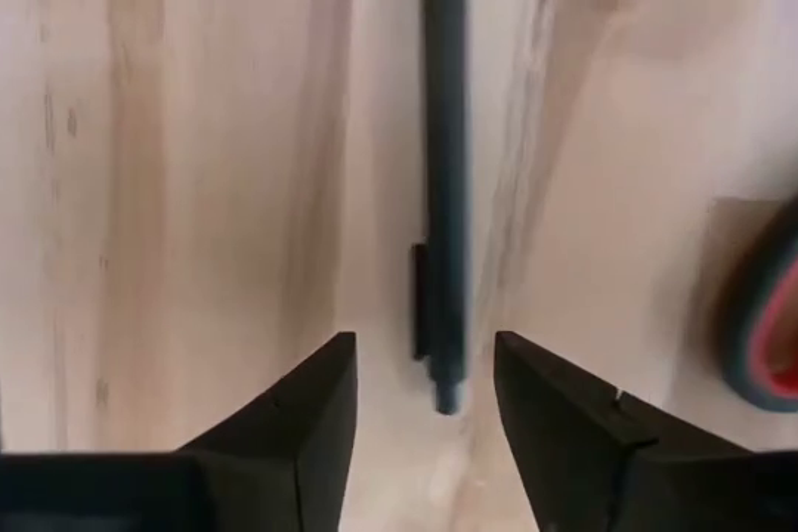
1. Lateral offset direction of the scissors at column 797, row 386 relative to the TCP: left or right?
right
